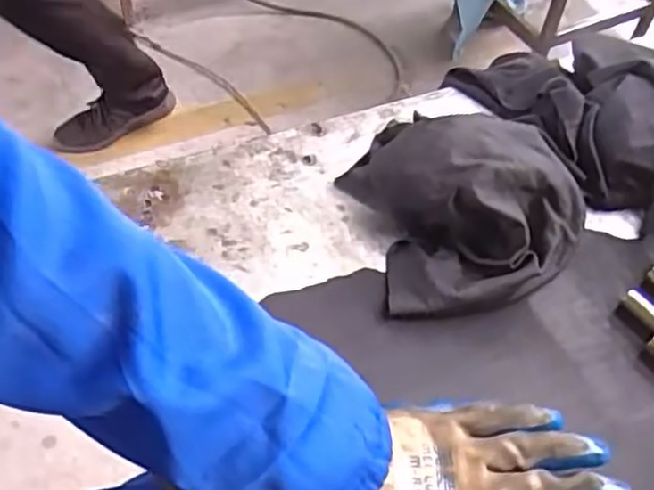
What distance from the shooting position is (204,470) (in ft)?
0.967

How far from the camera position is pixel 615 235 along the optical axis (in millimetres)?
522

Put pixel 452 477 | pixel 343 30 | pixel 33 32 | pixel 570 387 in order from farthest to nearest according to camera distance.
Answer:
pixel 343 30, pixel 33 32, pixel 570 387, pixel 452 477

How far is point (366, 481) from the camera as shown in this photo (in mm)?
314

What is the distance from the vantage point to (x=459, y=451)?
1.185 feet

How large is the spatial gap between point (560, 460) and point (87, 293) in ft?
0.860

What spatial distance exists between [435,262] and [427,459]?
15.2 cm

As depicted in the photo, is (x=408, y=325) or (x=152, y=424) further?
(x=408, y=325)

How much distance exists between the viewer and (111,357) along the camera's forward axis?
0.286m

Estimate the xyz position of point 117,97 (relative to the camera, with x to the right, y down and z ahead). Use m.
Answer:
(-0.435, -0.306, 1.436)

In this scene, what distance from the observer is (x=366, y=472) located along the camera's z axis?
1.030 feet

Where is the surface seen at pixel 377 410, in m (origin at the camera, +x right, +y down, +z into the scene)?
(0.025, 0.081, 0.339)

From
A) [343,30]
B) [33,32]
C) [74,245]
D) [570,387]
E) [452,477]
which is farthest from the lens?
[343,30]

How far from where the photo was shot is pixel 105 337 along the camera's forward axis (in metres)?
0.284

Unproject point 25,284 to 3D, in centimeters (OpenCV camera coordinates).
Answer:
(-11.8, 1.6, 27.0)

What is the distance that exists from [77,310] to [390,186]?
26.9 centimetres

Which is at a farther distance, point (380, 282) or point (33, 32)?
point (33, 32)

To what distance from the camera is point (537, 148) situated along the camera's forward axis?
1.667 ft

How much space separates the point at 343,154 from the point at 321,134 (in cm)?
2.8

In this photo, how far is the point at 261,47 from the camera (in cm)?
174.5

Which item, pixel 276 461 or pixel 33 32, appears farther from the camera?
pixel 33 32

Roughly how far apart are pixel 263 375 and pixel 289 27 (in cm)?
162.3

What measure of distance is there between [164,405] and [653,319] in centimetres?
33.0
